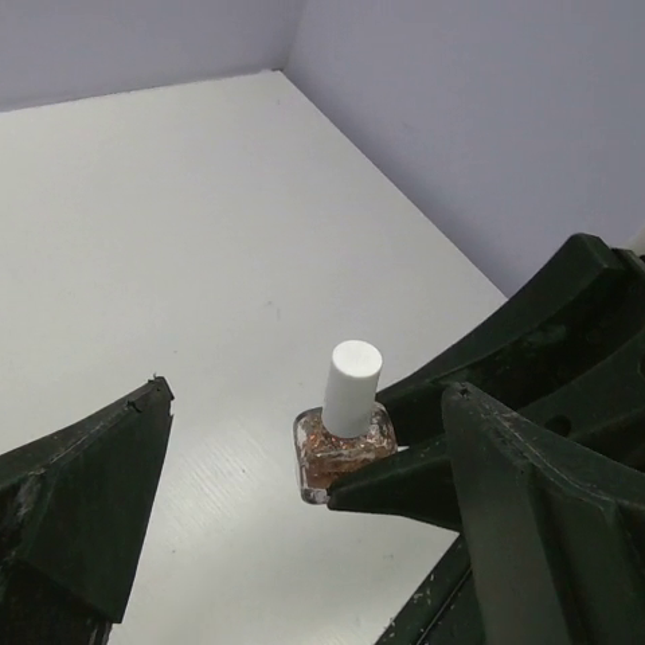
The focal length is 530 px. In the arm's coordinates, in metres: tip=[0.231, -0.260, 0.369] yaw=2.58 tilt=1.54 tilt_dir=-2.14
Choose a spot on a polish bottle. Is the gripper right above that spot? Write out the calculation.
Polish bottle: at (343, 436)
Spot straight below the gripper: (151, 611)
Gap right in the picture ≈ 0.021 m
Gap up in the picture ≈ 0.004 m
Picture right, in the arm's axes = (cos(yaw), sin(yaw)) = (cos(2.58), sin(2.58)) = (-0.846, 0.533)
Picture up, in the arm's axes = (-sin(yaw), cos(yaw)) = (-0.533, -0.846)
Move = gap right × picture right + gap up × picture up = 0.021 × (-0.846, 0.533) + 0.004 × (-0.533, -0.846) = (-0.020, 0.008) m
New position = tip + move = (0.231, -0.260) + (-0.020, 0.008) = (0.211, -0.252) m
Distance to move = √((-0.020)² + 0.008²) = 0.022 m
Lined up (within 0.02 m)? 0.022 ≥ 0.02, so no
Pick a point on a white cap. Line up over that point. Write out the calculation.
White cap: at (358, 362)
Spot straight below the gripper: (151, 611)
Gap right in the picture ≈ 0.013 m
Gap up in the picture ≈ 0.012 m
Picture right, in the arm's axes = (cos(yaw), sin(yaw)) = (cos(2.58), sin(2.58)) = (-0.846, 0.533)
Picture up, in the arm's axes = (-sin(yaw), cos(yaw)) = (-0.533, -0.846)
Move = gap right × picture right + gap up × picture up = 0.013 × (-0.846, 0.533) + 0.012 × (-0.533, -0.846) = (-0.017, -0.003) m
New position = tip + move = (0.231, -0.260) + (-0.017, -0.003) = (0.214, -0.263) m
Distance to move = √((-0.017)² + (-0.003)²) = 0.017 m
Already lined up (within 0.02 m)? 0.017 < 0.02, so yes
